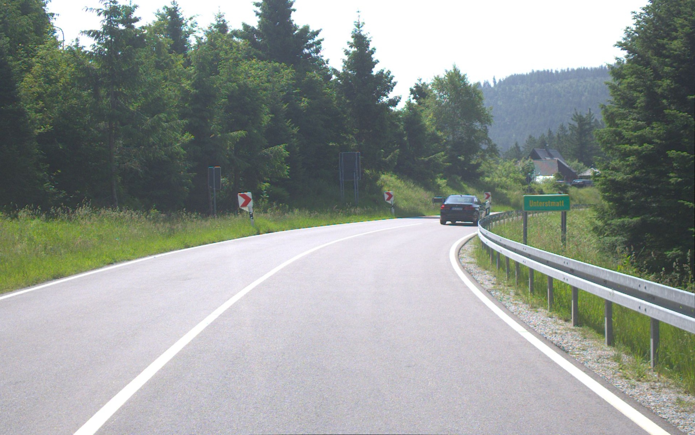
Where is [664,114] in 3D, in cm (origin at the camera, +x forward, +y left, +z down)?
(3878, -999, -307)

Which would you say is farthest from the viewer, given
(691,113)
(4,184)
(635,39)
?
(635,39)

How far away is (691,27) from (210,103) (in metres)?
26.1

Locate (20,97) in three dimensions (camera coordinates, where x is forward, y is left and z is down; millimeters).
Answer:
(39138, 10244, -3614)

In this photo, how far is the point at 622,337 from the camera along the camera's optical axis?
13058mm

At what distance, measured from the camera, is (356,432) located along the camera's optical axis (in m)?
7.93

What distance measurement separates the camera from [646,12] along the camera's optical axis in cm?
4029

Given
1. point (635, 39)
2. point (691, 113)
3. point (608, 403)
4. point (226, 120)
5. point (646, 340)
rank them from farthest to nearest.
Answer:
point (226, 120), point (635, 39), point (691, 113), point (646, 340), point (608, 403)

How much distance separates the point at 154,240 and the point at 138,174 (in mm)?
21139

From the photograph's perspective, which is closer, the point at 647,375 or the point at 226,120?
the point at 647,375

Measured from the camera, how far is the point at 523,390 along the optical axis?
9.71 m

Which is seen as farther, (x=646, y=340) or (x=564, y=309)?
(x=564, y=309)

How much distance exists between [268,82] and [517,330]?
4964cm

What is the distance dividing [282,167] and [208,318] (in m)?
47.4

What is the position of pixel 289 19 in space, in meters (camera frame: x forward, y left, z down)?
(79.34, 3.56, -12.30)

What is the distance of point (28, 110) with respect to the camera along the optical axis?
38.7 m

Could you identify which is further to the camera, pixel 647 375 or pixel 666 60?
pixel 666 60

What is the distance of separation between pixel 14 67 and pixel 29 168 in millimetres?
3138

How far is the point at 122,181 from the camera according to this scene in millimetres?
46631

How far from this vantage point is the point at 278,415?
8.55 m

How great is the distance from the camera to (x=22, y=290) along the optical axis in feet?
64.3

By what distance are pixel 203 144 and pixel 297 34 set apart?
23.8 meters

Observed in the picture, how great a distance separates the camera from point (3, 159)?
3857 centimetres
